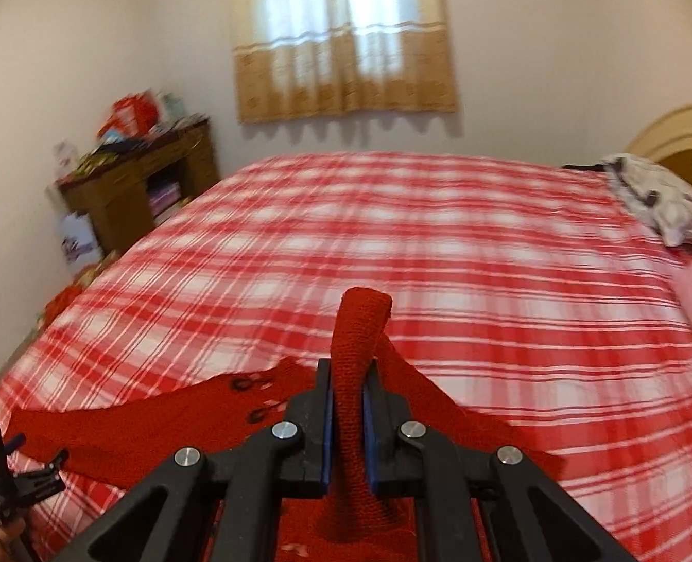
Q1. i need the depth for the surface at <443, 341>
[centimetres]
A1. about 44.6 cm

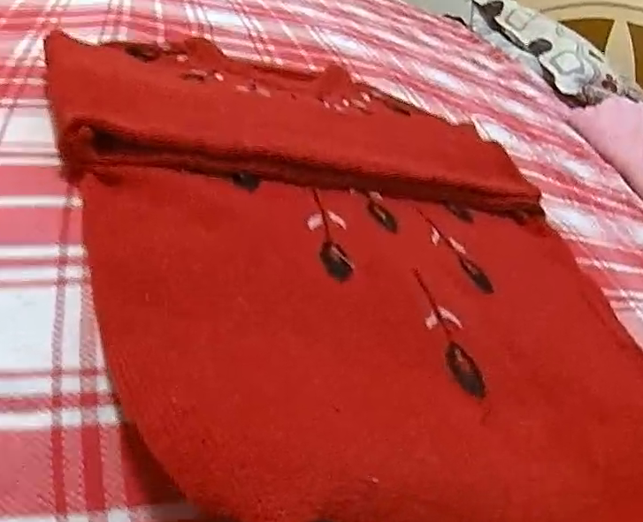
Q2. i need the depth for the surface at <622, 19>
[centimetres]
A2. about 135.8 cm

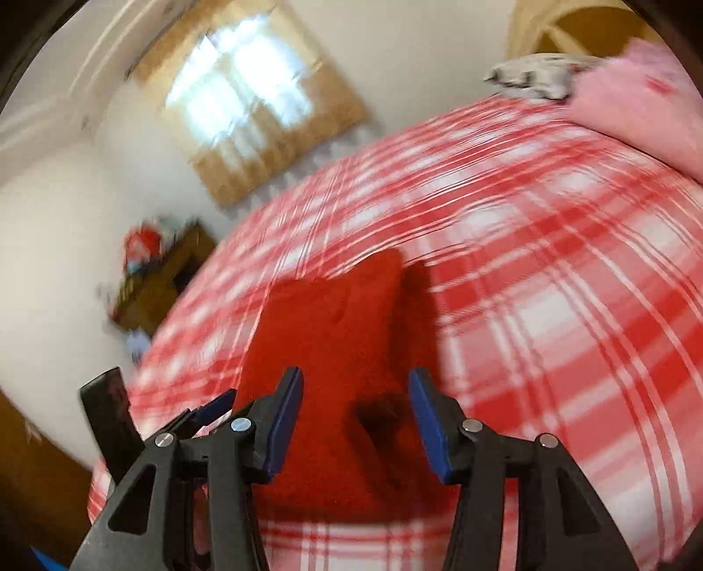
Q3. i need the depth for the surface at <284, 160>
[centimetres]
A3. about 178.3 cm

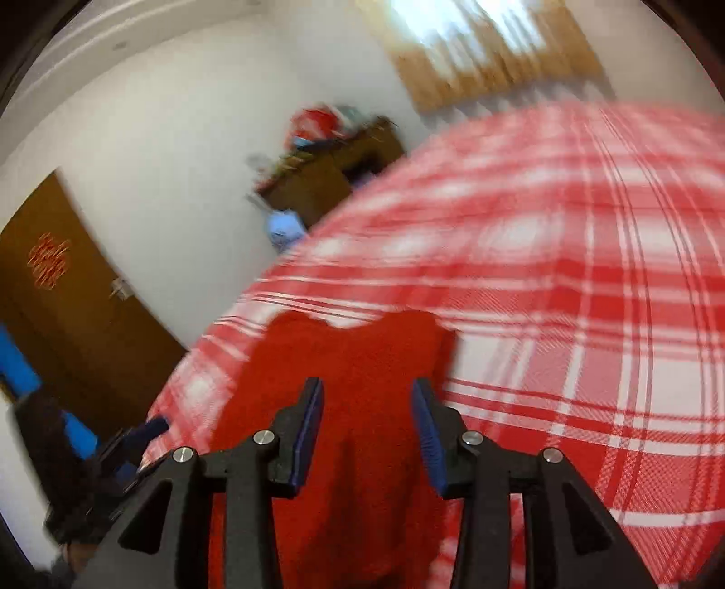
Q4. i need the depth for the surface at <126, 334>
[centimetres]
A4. about 109.4 cm

